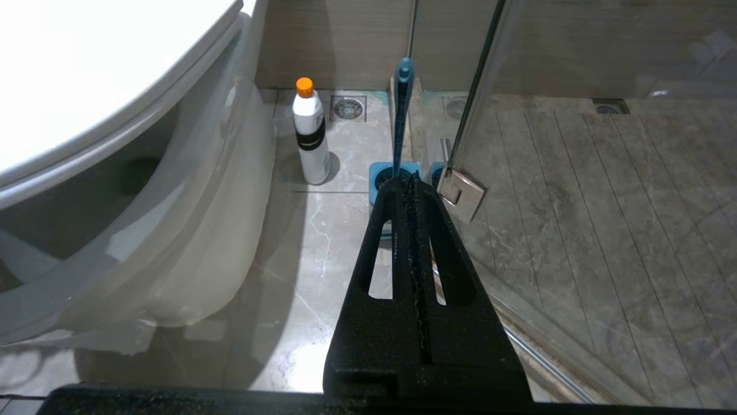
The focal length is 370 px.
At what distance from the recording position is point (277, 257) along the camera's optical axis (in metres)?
0.752

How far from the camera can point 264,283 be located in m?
0.727

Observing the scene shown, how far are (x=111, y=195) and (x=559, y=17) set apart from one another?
669 mm

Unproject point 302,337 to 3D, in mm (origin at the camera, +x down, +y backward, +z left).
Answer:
(240, -679, 127)

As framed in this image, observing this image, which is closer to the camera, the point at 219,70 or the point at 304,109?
the point at 219,70

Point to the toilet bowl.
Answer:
[173, 242]

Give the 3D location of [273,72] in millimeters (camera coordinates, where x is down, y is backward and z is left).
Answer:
(-340, -941, 251)

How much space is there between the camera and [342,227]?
79.4cm

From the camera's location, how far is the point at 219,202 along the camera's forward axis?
582mm

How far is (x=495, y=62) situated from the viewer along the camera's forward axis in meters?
0.355

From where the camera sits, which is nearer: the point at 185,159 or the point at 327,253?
the point at 185,159

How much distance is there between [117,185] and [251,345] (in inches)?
14.23

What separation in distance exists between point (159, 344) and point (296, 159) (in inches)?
18.49

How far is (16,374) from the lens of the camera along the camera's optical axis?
65.2 cm

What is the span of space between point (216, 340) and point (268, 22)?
679 millimetres

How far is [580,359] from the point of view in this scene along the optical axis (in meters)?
0.631

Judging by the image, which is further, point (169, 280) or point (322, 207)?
point (322, 207)

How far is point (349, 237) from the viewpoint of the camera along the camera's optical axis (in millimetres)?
784
